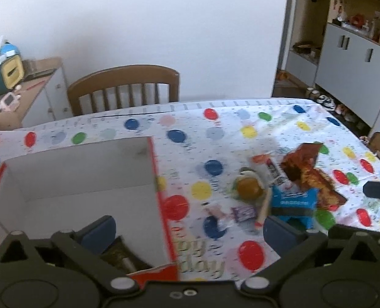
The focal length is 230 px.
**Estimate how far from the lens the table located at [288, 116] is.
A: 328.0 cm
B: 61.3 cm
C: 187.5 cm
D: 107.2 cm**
B

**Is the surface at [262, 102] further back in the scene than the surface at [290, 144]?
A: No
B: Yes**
B

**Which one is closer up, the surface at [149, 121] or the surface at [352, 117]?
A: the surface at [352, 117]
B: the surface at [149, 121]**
B

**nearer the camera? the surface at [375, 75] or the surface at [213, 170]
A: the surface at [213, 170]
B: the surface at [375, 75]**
A

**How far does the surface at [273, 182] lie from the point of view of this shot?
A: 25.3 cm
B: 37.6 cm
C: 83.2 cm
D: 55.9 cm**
B

